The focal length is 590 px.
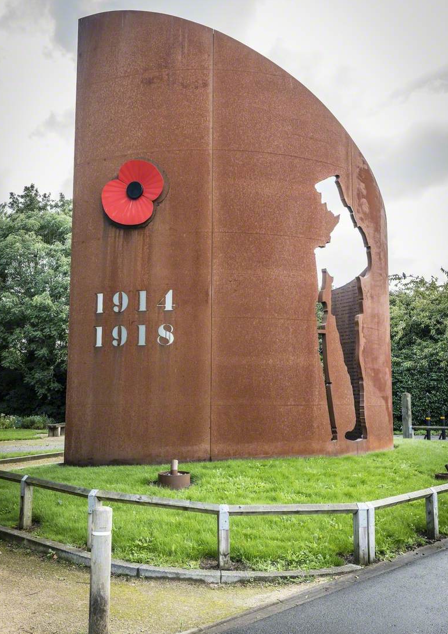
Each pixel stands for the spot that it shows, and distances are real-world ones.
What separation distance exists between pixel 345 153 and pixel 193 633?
12.4 meters

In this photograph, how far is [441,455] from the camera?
1404 cm

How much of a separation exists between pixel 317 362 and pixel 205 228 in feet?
12.6

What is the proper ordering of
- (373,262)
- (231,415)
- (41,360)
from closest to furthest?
(231,415) < (373,262) < (41,360)

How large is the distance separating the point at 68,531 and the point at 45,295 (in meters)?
23.4

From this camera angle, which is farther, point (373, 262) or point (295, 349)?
point (373, 262)

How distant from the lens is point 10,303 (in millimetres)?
29993

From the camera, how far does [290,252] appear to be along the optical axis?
1326 centimetres

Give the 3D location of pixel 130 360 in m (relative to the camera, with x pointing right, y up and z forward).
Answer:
(-2.00, -0.93, 12.69)

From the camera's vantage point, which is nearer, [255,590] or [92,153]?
[255,590]

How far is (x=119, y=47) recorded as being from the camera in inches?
548

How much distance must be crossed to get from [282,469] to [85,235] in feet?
22.5

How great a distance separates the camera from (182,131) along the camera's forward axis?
1325 cm

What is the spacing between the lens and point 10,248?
3161cm

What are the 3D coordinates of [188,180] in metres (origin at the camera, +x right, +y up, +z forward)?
(-0.79, 3.01, 13.06)

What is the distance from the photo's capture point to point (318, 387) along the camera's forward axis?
13.2 metres

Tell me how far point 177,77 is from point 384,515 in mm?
10268

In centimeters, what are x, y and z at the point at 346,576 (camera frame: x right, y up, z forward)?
(128, -271, 619)

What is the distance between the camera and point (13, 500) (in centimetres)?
929

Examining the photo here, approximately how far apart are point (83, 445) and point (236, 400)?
3.49 metres

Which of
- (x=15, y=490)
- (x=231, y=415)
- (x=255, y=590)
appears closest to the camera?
(x=255, y=590)

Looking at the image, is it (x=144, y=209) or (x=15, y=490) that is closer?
(x=15, y=490)

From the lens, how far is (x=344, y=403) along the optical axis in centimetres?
1364
